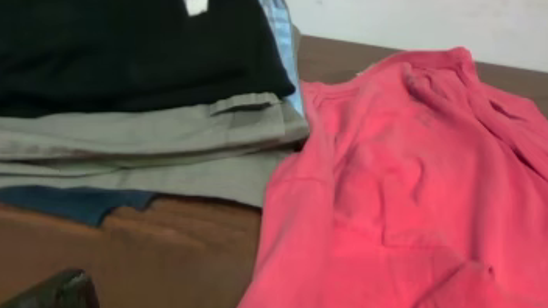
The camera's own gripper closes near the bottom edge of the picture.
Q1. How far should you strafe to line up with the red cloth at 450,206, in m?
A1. 0.085 metres to the right, more or less.

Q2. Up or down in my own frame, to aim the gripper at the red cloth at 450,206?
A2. It's down.

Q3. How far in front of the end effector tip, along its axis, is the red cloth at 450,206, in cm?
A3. Around 24.3 centimetres to go.

